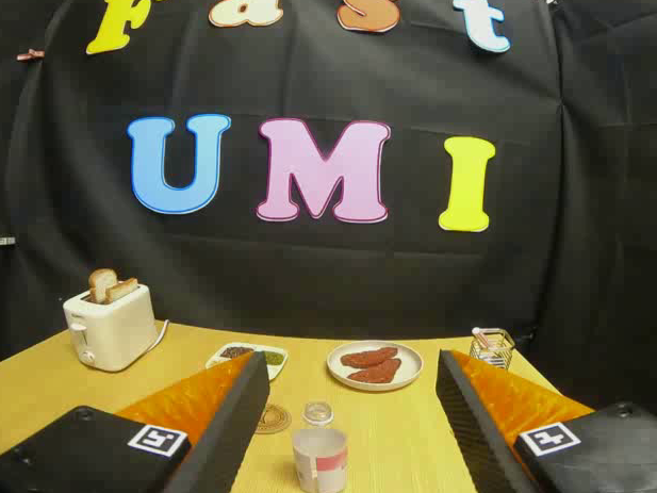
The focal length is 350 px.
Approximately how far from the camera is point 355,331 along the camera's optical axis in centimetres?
95.2

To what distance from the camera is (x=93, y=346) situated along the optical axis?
0.559m

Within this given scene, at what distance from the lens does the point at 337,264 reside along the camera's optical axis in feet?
3.024

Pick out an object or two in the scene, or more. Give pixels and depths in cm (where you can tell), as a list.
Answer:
- small clear glass cup (316, 413)
- small dish (275, 359): 71.0 cm
- plate (375, 366): 67.0 cm
- round woven coaster (273, 420): 48.5 cm
- white toaster (110, 329): 57.7 cm
- wooden table (32, 403)

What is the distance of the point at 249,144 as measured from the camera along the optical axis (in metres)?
0.870

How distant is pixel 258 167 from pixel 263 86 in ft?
0.852

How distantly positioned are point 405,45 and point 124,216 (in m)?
0.999

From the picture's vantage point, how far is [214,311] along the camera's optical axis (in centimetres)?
94.5

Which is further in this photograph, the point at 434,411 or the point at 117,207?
the point at 117,207

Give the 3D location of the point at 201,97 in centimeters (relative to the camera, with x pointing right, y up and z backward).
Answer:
(-36.5, 46.4, -84.6)

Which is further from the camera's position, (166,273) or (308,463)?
(166,273)

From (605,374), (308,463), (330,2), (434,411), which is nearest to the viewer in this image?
(308,463)

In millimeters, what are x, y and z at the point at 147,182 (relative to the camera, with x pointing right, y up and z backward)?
(-520, 193, -885)

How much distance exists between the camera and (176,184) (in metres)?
0.888

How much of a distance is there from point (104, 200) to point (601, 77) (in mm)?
1570

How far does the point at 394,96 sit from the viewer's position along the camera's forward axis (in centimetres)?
85.1

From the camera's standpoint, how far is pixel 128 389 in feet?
1.772

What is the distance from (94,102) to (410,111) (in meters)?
0.993
